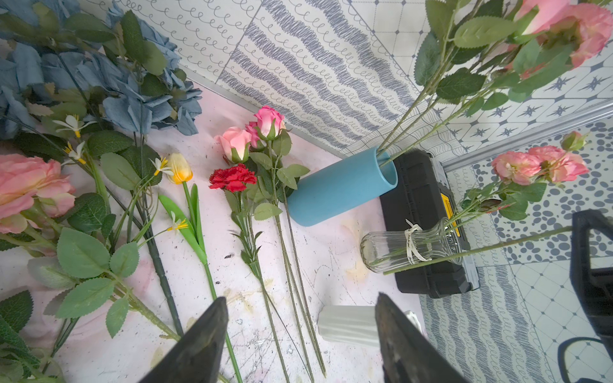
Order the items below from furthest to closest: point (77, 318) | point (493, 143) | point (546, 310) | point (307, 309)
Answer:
point (493, 143) → point (546, 310) → point (307, 309) → point (77, 318)

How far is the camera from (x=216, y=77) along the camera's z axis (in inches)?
17.58

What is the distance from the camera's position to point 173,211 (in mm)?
300

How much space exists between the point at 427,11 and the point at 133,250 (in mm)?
432

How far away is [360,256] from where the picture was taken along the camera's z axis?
591 millimetres

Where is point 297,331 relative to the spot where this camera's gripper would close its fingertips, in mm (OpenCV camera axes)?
(-8, 198, 298)

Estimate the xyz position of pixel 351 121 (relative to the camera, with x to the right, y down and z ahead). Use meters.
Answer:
(0.134, -0.165, 0.584)

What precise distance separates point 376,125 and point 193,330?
61.9 centimetres

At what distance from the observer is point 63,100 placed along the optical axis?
0.243 meters

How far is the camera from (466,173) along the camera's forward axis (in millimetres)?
785

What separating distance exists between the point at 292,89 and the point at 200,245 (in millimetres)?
354

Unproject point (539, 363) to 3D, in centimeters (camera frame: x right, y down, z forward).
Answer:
(61.6, 43.1, 55.7)

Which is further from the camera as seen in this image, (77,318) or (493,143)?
(493,143)

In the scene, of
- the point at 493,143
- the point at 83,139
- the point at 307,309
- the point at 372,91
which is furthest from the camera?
the point at 493,143

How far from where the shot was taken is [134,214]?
277 millimetres

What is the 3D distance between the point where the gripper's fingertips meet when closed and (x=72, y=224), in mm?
272

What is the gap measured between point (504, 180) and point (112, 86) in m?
0.685

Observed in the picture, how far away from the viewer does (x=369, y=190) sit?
1.139 ft

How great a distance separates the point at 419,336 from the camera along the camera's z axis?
0.230ft

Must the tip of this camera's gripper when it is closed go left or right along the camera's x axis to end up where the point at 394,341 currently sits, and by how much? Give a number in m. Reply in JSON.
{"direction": "right", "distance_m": 0.033}

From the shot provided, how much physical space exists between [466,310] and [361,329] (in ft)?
1.863

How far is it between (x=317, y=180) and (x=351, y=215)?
10.11 inches

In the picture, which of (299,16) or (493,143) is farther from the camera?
(493,143)

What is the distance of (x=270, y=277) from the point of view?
389 millimetres

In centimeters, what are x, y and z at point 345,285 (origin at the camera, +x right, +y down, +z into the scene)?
(10.4, 22.2, 51.4)

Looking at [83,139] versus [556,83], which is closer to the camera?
[83,139]

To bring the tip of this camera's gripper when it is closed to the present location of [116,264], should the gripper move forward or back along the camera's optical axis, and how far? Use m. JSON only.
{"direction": "forward", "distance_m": 0.138}
